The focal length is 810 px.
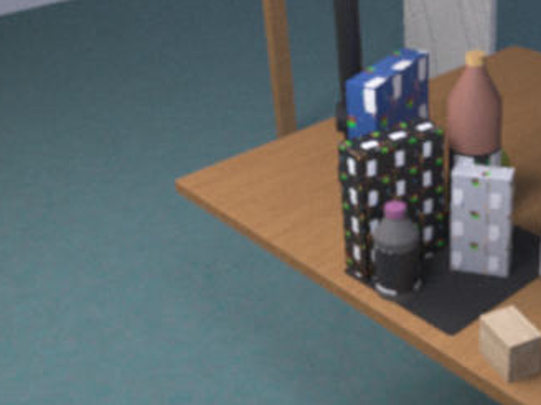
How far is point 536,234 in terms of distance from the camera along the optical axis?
1.344 m

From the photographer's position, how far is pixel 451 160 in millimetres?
1320

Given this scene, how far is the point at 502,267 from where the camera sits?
1.242 meters

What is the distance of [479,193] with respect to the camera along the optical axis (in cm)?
119.4

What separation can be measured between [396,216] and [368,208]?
0.059 m

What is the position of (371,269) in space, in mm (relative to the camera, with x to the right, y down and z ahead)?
(160, 105, 1271)

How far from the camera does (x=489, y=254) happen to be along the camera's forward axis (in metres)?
1.240

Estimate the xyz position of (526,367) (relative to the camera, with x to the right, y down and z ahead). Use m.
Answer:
(0.337, 0.218, 1.048)

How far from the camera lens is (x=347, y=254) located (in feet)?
4.291

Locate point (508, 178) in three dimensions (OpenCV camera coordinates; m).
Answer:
(0.350, -0.035, 1.165)

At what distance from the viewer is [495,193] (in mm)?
1183

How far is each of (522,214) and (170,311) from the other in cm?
123.2

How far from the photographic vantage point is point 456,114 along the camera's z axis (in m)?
1.268

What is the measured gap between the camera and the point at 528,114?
1.762 meters
